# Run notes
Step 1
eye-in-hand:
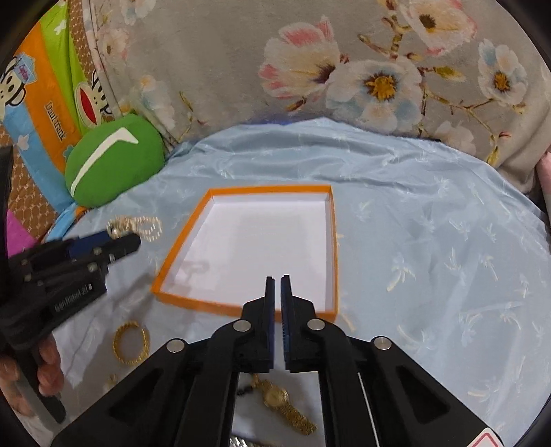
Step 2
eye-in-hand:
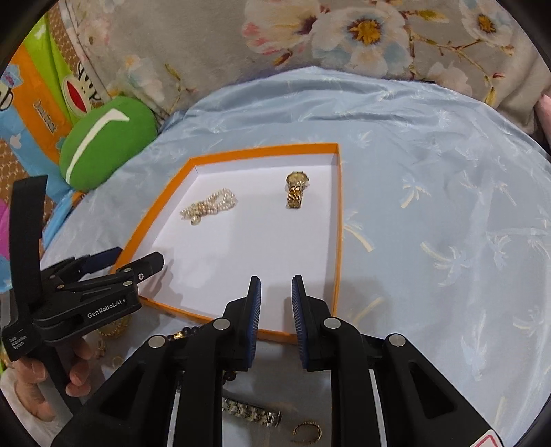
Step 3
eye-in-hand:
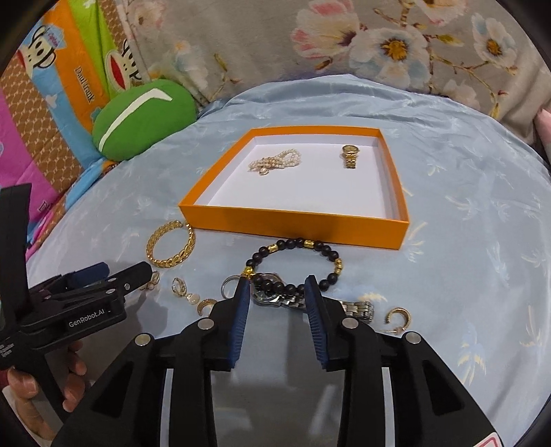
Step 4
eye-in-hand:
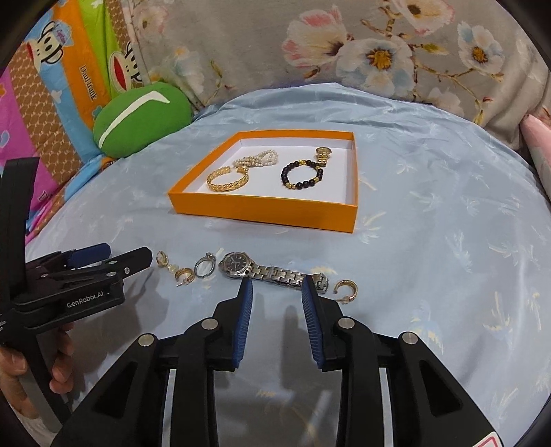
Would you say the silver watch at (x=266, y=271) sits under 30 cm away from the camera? Yes.
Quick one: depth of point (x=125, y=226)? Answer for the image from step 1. 16 cm.
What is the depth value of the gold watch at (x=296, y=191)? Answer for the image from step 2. 21 cm.
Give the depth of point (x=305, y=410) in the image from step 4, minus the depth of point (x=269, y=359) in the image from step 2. -3 cm.
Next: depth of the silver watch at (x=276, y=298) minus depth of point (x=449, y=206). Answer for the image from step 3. -3 cm.
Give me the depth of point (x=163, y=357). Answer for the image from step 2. 6 cm.
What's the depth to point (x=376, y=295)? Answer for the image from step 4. 14 cm.
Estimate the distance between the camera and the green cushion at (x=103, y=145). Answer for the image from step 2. 41 cm.
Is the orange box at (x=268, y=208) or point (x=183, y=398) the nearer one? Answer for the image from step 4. Point (x=183, y=398).
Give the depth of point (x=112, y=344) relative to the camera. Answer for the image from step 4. 13 cm.
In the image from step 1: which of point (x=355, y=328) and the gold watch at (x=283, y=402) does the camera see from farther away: Point (x=355, y=328).
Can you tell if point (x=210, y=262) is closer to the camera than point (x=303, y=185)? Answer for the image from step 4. Yes.
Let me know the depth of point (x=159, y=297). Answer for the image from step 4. 16 cm.
